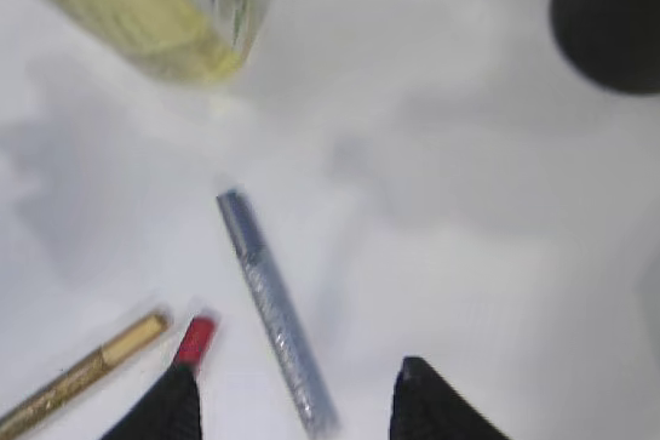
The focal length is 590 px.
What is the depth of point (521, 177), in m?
0.283
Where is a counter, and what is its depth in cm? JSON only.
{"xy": [489, 275], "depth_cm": 28.3}
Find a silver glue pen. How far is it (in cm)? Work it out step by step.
Position in the image: (274, 312)
Edge pixels: (228, 190), (327, 438)
Size in the image = √((327 - 228)² + (438 - 190)²) = 267 px
Physical size ≈ 13.0 cm
Distance = focal length · physical size / size in the image = 590 · 13.0 / 267 = 28.7 cm
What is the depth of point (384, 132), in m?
0.292
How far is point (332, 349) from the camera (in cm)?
29.0
